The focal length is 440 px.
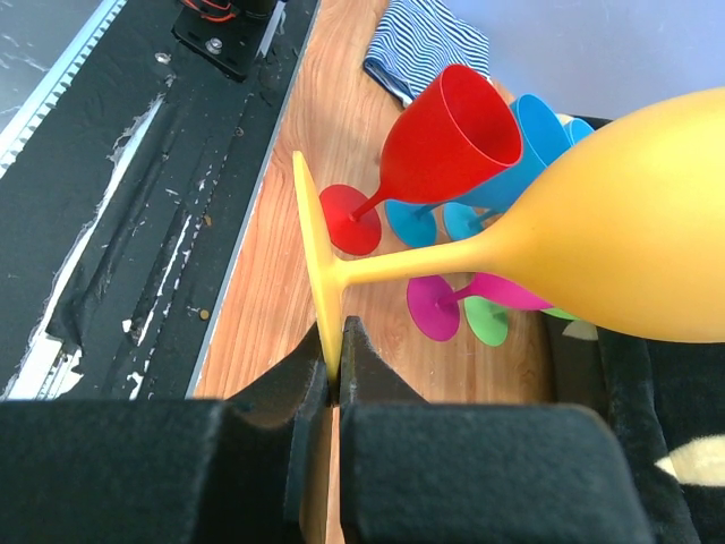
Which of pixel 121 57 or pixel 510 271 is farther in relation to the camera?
pixel 121 57

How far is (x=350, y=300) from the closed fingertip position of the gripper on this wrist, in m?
0.24

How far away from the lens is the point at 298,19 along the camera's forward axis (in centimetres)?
49.3

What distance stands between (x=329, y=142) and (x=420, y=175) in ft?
0.55

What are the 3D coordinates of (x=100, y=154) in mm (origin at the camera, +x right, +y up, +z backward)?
(-177, 78, -298)

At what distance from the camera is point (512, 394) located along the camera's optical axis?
0.48 metres

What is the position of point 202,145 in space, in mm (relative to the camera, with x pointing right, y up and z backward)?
(-127, 100, -355)

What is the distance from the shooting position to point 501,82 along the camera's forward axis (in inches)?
31.77

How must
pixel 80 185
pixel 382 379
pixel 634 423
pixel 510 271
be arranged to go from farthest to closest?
pixel 634 423 > pixel 80 185 > pixel 510 271 > pixel 382 379

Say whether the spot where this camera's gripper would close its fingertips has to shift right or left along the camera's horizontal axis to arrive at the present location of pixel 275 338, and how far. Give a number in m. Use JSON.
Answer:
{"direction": "left", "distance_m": 0.057}

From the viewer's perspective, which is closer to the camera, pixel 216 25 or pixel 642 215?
pixel 642 215

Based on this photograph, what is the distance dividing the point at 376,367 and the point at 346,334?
0.03m

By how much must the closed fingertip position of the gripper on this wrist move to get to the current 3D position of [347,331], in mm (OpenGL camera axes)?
(3, 2, 25)

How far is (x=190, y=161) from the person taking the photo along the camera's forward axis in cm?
34.3

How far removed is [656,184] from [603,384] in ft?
1.20

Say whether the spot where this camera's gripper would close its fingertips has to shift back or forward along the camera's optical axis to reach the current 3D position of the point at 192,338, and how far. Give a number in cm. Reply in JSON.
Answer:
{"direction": "forward", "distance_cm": 15.1}

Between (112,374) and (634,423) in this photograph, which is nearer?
(112,374)

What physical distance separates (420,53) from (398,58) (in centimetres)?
5.9

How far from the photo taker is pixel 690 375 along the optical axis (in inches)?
14.94

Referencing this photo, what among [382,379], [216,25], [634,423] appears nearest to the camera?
[382,379]

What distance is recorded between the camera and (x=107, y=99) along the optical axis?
31.5cm

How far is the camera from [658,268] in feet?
0.36

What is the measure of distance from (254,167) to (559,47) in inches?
24.68

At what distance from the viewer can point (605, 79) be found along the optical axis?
0.78 metres

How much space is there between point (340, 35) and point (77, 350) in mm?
449

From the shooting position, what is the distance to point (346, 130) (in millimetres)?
470

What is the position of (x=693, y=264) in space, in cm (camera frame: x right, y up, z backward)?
(8.2, 0.1, -10.7)
